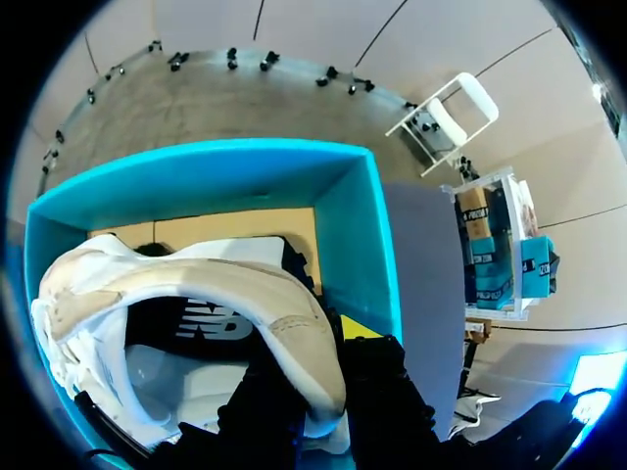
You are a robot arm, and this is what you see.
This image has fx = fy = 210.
Q1. Report the depth value at the spot at (278, 171). Answer in millimetres. Roughly is fine. Use a full sentence.
A1. The range from the camera to the spot at (278, 171) is 155 millimeters.

Q2. Report the depth value at the spot at (399, 86). Answer in millimetres. Roughly is fine. Use a full sentence.
A2. The range from the camera to the spot at (399, 86) is 1343 millimeters.

Q3. Report the depth value at the shoe at (197, 294). Answer in millimetres. Roughly is fine. Use a full sentence.
A3. The range from the camera to the shoe at (197, 294) is 71 millimeters.

Q4. Report the depth value at the spot at (406, 214). Answer in millimetres. Roughly is fine. Use a full sentence.
A4. The range from the camera to the spot at (406, 214) is 330 millimeters.

Q5. Report the depth value at the spot at (236, 147). Answer in millimetres. Roughly is fine. Use a full sentence.
A5. The range from the camera to the spot at (236, 147) is 112 millimeters.

Q6. Report the depth value at the spot at (264, 241). Answer in millimetres. Roughly is fine. Use a full sentence.
A6. The range from the camera to the spot at (264, 241) is 130 millimeters.

Q7. I'd like the distance from the camera to the spot at (317, 122). Answer in millimetres. Roughly is fine. Use a full sentence.
A7. The distance from the camera to the spot at (317, 122) is 1206 millimeters.

